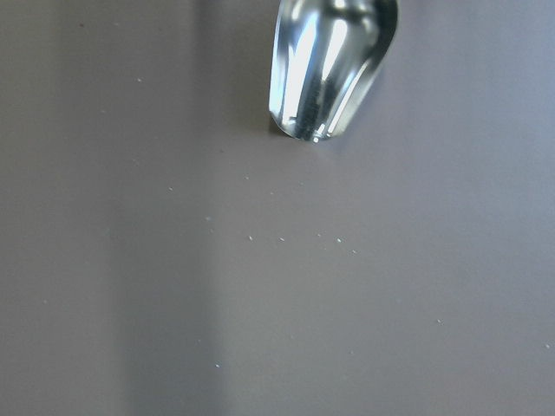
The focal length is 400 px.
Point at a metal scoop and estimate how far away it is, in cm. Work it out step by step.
Pixel: (332, 43)
Opposite edges: (272, 63), (376, 72)
Apparent size = √((376 − 272)² + (72 − 63)²) = 104 px
Actual size ≈ 8.9 cm
Distance from the camera = focal length × actual size / apparent size = 400 × 8.9 / 104 = 34.2 cm
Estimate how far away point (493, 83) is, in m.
0.367
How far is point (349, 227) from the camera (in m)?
0.368
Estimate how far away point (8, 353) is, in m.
0.359
